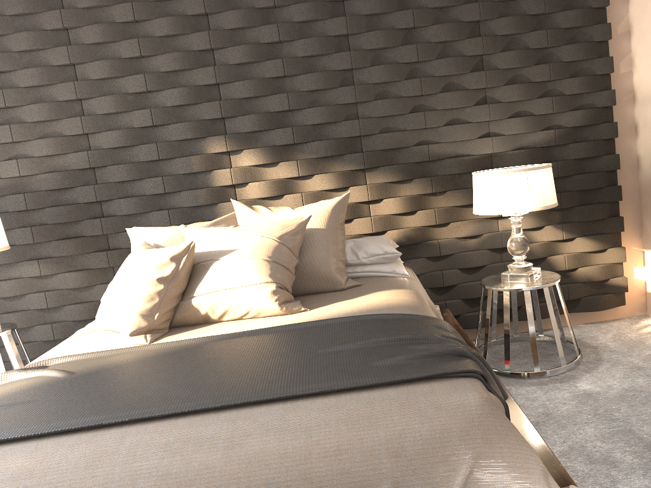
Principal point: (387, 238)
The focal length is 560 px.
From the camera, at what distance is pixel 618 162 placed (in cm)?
352

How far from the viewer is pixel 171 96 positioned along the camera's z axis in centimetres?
328

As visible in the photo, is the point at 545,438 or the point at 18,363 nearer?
the point at 545,438

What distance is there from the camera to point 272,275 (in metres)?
2.43

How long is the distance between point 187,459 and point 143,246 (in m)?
1.49

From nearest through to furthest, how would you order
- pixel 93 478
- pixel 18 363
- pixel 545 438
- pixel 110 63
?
pixel 93 478
pixel 545 438
pixel 18 363
pixel 110 63

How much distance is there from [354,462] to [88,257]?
266cm

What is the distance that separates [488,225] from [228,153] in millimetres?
1664

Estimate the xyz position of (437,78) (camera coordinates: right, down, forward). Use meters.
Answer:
(0.31, -0.97, 3.39)

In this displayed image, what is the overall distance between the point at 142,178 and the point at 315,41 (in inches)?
51.6

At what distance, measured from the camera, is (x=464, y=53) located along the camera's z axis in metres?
3.39

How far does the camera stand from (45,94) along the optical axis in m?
3.25

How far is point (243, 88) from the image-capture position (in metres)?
3.30

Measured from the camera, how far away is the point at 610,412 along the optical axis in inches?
98.5

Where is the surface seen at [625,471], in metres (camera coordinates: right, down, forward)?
(0.87, 0.86, 2.05)

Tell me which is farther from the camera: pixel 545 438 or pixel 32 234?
pixel 32 234

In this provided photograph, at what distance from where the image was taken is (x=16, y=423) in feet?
5.21

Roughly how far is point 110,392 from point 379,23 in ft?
8.28

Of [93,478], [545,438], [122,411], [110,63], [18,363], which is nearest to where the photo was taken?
[93,478]

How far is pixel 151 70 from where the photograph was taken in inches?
129

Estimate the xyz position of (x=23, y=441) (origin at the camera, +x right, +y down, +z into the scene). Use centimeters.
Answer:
(-99, 56, 153)

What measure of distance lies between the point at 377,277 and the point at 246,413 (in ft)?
5.06
